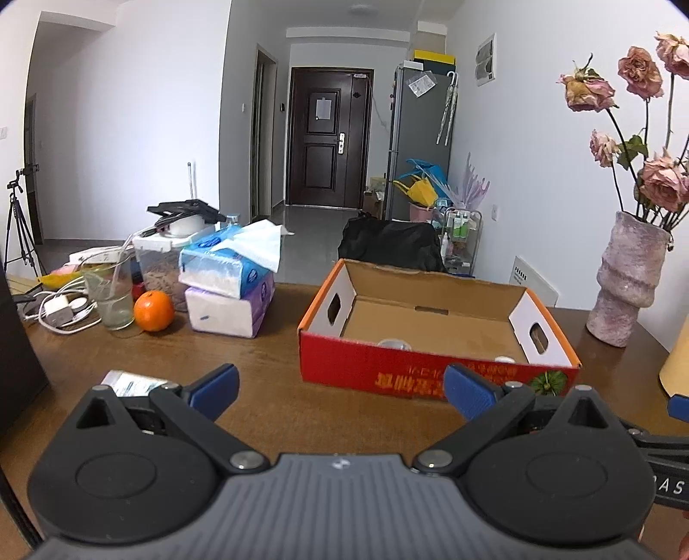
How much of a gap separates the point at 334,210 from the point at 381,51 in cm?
249.3

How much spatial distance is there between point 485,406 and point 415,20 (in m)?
4.18

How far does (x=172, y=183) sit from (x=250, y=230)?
2.60 meters

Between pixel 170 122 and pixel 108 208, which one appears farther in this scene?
pixel 108 208

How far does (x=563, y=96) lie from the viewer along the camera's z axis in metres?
0.92

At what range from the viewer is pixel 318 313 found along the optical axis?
0.39 m

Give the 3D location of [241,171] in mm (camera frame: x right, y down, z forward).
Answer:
(-1027, -1174, 3019)

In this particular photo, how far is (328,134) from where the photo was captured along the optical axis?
4294mm

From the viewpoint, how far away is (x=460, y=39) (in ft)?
7.09

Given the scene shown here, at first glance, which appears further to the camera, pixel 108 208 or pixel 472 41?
pixel 108 208

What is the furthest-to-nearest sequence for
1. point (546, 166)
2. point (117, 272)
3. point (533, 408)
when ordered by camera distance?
point (546, 166) > point (117, 272) > point (533, 408)

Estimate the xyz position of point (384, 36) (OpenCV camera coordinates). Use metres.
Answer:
(0.568, -3.407, 3.375)

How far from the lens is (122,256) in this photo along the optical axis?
16.58 inches

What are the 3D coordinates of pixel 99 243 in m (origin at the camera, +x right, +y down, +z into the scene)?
(-2.607, -0.473, 2.711)

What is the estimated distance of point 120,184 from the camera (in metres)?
2.49

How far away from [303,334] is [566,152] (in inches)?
50.01

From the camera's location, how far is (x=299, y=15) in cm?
294.2

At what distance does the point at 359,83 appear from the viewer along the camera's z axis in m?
3.94

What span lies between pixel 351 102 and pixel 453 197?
2.86 m

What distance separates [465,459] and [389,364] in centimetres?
27.7

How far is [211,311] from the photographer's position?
420mm

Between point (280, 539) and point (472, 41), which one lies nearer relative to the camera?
point (280, 539)

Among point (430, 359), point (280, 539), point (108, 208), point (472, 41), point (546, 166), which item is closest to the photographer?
point (280, 539)
